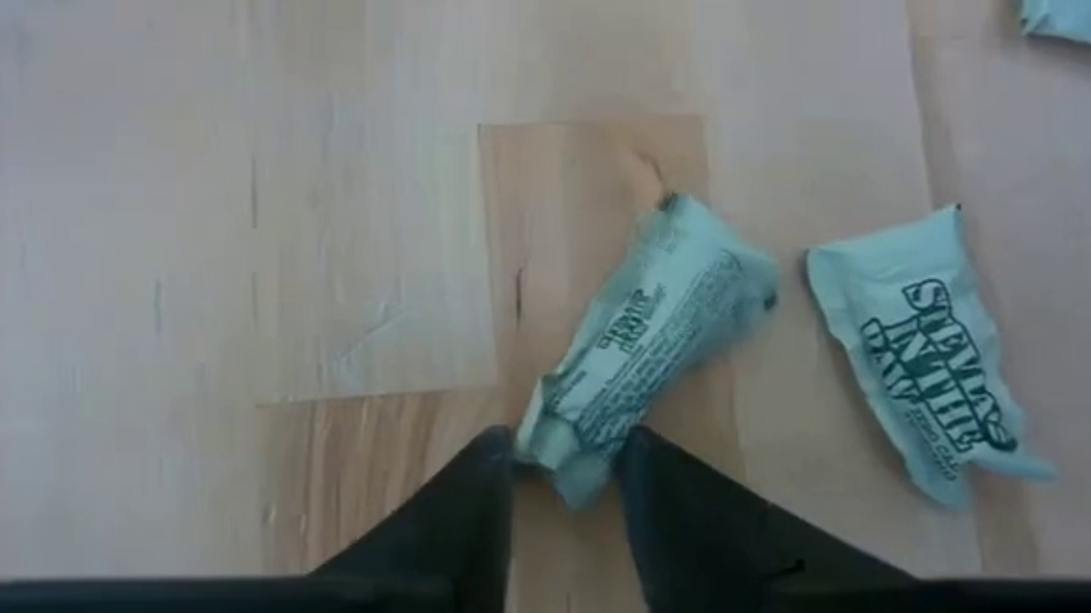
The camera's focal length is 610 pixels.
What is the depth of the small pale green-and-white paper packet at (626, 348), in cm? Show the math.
Physical size ≈ 5.4 cm
Opposite edges: (523, 459), (735, 234)
Apparent size = √((735 - 523)² + (459 - 234)²) = 309 px
Distance from the camera = focal length × physical size / apparent size = 610 × 5.4 / 309 = 10.7 cm
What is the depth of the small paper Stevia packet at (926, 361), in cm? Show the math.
Physical size ≈ 4.2 cm
Opposite edges: (880, 233), (964, 465)
Apparent size = √((964 - 880)² + (465 - 233)²) = 247 px
Distance from the camera = focal length × physical size / apparent size = 610 × 4.2 / 247 = 10.4 cm
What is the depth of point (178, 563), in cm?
10.3
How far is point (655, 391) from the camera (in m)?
0.101
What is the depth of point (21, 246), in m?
0.105
